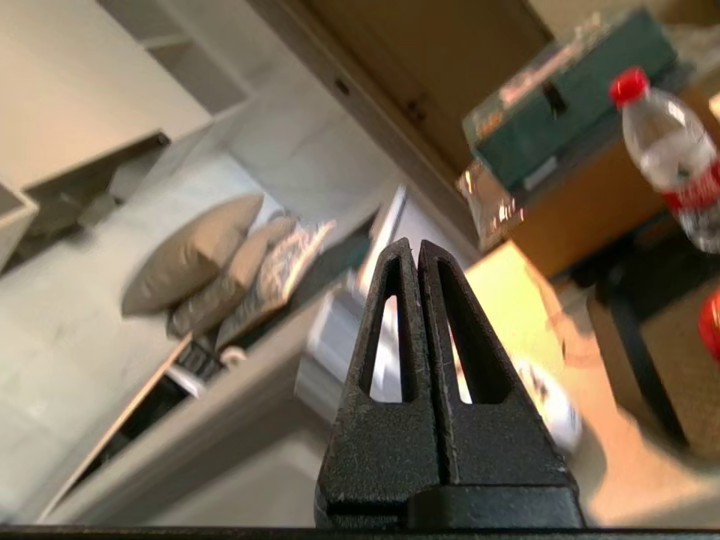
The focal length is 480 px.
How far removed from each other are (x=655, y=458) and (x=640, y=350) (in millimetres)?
123

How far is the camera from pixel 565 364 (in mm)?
580

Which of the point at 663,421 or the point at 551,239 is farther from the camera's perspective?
the point at 551,239

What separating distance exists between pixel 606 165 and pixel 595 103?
0.305 feet

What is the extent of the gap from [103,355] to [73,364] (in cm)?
9.4

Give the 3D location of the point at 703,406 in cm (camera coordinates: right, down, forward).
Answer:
(30.3, 12.1, 41.3)

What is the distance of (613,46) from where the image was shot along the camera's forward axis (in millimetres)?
627

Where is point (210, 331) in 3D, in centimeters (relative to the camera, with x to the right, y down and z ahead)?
(-51.4, 21.2, 167.0)

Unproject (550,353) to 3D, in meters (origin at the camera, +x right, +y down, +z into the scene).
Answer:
(0.248, 0.109, 0.619)

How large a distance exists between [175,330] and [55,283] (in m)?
0.408

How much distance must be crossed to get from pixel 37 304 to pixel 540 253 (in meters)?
1.530

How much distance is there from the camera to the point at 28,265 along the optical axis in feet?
5.182

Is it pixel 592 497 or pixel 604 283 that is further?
pixel 604 283

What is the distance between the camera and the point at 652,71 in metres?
0.627

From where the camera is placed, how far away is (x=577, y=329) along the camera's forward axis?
2.052ft

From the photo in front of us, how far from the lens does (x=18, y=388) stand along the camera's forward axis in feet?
4.572

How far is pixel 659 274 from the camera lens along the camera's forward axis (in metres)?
0.578

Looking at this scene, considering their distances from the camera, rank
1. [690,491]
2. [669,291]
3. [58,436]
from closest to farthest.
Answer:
1. [690,491]
2. [669,291]
3. [58,436]

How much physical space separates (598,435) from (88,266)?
5.648 ft

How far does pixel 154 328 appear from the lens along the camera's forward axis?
1724mm

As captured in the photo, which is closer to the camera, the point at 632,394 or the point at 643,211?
the point at 632,394

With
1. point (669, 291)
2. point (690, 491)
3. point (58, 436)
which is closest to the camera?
point (690, 491)

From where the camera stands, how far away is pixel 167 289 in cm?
157.7
